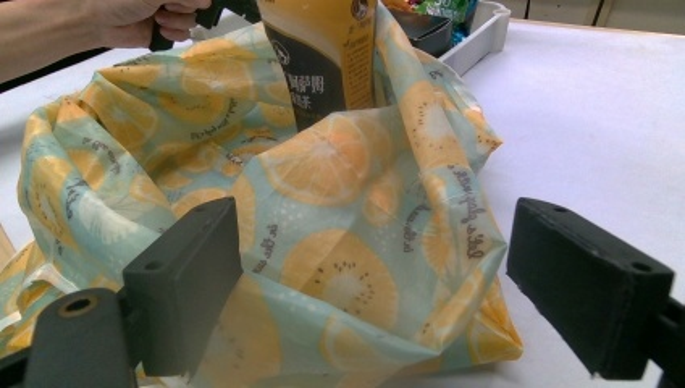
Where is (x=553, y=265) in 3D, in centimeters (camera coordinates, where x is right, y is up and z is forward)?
(4.8, -1.6, 7.9)

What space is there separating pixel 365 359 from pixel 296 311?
2.1 centimetres

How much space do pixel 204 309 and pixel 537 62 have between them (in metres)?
0.37

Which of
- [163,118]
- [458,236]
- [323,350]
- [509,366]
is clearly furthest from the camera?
[163,118]

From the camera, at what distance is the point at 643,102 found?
10.52 inches

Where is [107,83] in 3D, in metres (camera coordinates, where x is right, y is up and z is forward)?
(-0.140, 0.066, 0.207)

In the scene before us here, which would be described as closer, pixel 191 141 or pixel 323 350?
pixel 323 350

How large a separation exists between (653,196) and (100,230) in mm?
271

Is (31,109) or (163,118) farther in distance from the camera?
(31,109)

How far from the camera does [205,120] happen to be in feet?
0.81

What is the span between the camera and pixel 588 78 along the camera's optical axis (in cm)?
30.1

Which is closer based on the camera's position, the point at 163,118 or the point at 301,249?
the point at 301,249

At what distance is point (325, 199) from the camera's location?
13.3 centimetres

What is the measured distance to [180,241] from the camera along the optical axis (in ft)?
0.23

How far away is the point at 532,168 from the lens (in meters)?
0.23

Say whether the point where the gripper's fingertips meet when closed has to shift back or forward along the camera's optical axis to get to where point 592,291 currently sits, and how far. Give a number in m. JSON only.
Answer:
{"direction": "back", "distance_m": 0.044}

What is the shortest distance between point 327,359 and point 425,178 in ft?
0.23

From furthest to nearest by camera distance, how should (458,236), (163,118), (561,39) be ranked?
(561,39) > (163,118) > (458,236)

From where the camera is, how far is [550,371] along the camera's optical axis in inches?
5.83

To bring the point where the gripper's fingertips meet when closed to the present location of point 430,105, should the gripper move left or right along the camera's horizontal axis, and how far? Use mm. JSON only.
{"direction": "right", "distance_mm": 28}

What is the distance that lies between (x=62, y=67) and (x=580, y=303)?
0.68 meters

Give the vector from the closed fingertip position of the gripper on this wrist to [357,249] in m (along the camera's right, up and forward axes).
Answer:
(-0.003, -0.014, 0.019)

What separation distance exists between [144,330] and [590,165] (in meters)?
0.26

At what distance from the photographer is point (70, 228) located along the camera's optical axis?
0.356 ft

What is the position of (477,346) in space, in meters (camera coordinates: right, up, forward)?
(0.054, -0.061, 0.138)

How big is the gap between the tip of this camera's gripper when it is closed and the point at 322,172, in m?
0.03

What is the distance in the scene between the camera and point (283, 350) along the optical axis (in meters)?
0.10
